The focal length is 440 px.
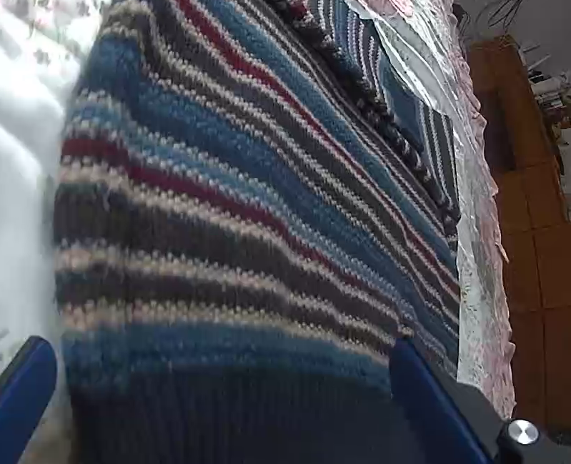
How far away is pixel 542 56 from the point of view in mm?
2286

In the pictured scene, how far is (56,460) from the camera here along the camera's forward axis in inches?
4.66

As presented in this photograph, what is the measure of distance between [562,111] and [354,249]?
110.79 inches

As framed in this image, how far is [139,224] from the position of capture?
6.13 inches

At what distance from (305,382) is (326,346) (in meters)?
0.034

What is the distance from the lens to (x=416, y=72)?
0.688 m

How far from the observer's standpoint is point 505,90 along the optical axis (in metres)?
2.132

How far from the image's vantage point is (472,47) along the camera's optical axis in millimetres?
2321

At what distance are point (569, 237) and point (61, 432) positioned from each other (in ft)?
6.822

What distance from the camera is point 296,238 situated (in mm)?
259

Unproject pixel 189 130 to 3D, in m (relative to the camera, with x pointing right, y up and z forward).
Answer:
(-0.043, 0.046, 0.191)

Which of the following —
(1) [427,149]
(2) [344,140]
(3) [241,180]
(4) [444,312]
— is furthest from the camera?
(1) [427,149]

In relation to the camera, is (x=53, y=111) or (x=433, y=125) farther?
(x=433, y=125)

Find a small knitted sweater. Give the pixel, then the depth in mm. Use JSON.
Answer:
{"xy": [241, 199], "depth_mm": 215}

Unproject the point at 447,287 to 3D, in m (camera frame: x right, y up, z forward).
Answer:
(0.200, -0.068, 0.510)

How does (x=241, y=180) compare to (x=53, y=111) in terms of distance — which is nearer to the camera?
(x=53, y=111)

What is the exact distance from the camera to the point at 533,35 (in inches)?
85.47

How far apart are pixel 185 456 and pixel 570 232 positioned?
2.041 m
